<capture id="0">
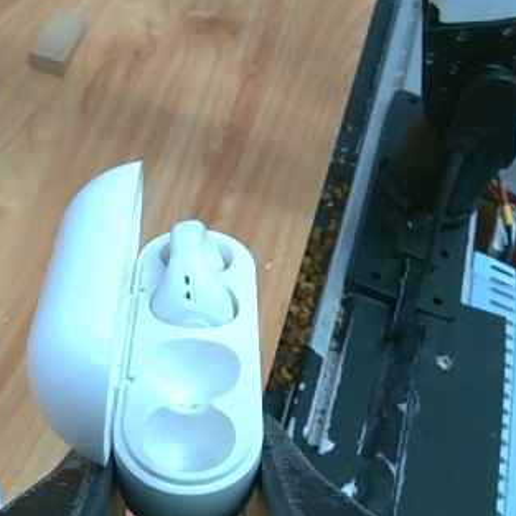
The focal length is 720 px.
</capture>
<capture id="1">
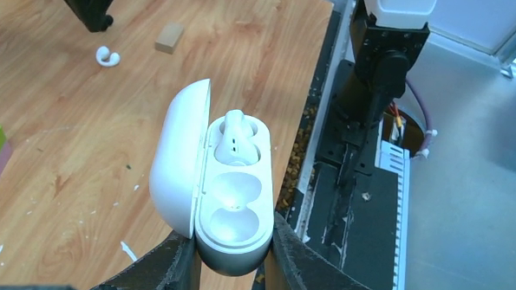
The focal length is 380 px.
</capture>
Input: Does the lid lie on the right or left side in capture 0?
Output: left
